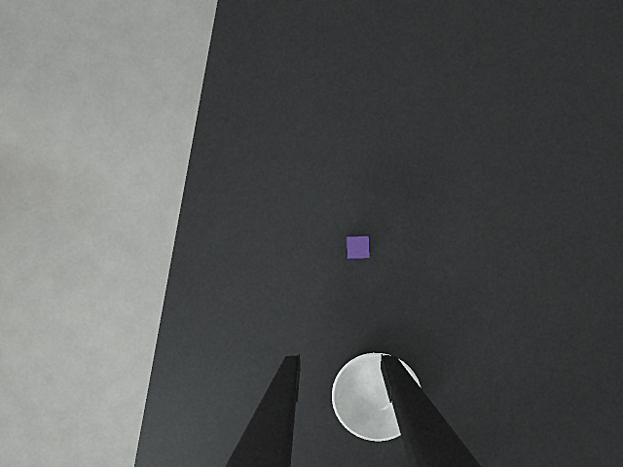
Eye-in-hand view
Less than 0.3 metres from the camera: is that where the bowl at (365, 399) is? Return JSON.

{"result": false}

The cube at (357, 246) is how far from the camera? Measure in metres. Return JSON.

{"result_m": 0.424}

how far is it the cube at (357, 246) to the bowl at (365, 399)
Measure in metres. Return JSON.

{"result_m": 0.210}

is the spot at pixel (327, 385) more distant from the lens than the spot at pixel (25, 117)
Return JSON.

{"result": false}

Please determine how far apart the spot at pixel (327, 385) and the spot at pixel (166, 0) are. Measure in metres. Return JSON.

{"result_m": 1.312}

Estimate the camera's range to the spot at pixel (525, 394). Measure in metres. Return JSON.

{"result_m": 0.445}

Seen from the camera, which is farther off, the spot at pixel (30, 147) or the spot at pixel (531, 296)? Return JSON.

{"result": "spot at pixel (30, 147)"}

Depth of the spot at pixel (166, 0) from the viewer? Measure in metres. Return JSON.

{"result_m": 1.136}

